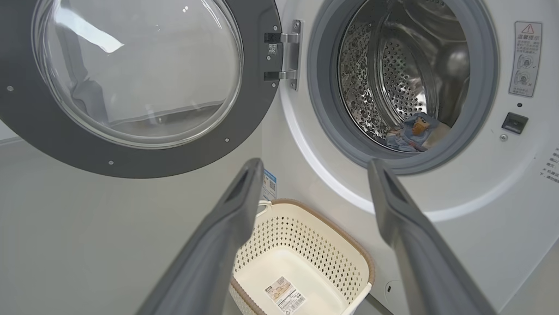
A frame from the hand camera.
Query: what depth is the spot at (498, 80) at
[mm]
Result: 299 millimetres.
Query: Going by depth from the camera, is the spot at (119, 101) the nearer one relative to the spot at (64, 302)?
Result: Yep.
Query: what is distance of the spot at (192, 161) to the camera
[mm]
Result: 552 millimetres.
